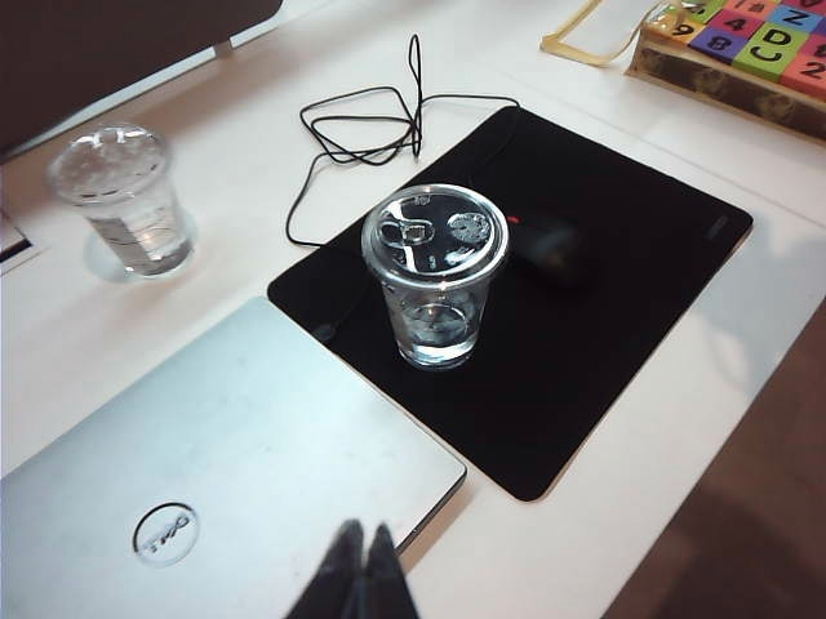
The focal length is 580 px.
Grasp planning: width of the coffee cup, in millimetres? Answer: around 87 mm
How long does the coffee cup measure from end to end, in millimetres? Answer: around 131 mm
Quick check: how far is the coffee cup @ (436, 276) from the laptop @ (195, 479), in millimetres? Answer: around 211 mm
